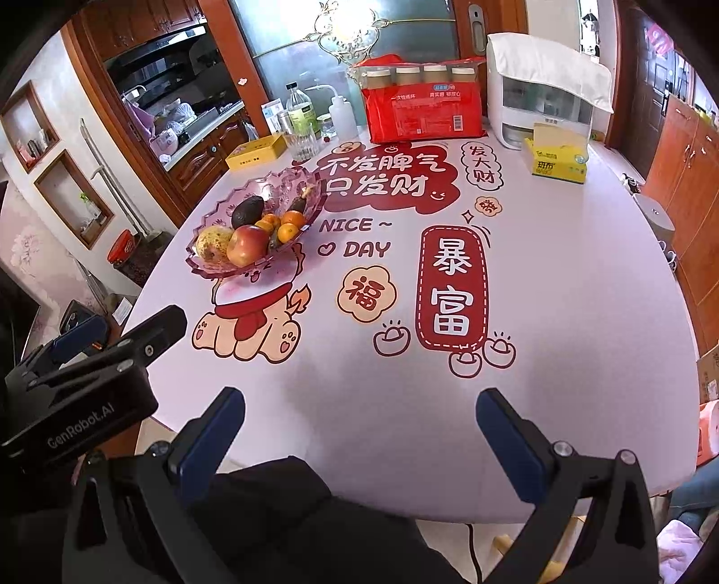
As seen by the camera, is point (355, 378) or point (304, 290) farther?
point (304, 290)

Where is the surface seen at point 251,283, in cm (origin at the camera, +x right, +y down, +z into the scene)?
(-18.3, -4.3, 43.4)

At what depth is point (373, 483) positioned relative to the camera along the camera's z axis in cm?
25.0

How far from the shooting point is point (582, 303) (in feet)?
0.966

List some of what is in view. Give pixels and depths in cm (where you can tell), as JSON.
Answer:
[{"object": "dark avocado", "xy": [247, 211], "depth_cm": 45.8}, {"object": "pink glass fruit bowl", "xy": [211, 216]}, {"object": "dark overripe banana", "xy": [295, 208], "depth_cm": 44.1}, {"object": "spotted yellow pear", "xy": [212, 241], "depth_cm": 38.2}, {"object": "red apple", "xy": [246, 244], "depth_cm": 37.0}]

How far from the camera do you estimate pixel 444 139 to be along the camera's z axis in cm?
57.1

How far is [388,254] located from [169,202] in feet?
4.521

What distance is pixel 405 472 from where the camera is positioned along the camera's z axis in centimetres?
25.0

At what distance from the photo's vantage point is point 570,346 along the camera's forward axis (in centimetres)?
27.2

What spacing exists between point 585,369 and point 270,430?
401 millimetres

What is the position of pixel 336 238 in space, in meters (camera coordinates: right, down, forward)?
(-0.040, -0.118, 0.445)

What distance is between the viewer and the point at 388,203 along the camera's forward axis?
468 mm

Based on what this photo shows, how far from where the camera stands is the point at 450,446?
0.834 ft

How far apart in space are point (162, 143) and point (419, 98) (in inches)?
56.82

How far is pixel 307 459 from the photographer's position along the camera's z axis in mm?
276

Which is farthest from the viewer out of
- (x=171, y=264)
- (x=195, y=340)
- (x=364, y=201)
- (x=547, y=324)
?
(x=171, y=264)

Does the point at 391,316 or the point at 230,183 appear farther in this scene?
the point at 230,183

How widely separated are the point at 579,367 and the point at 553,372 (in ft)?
0.139
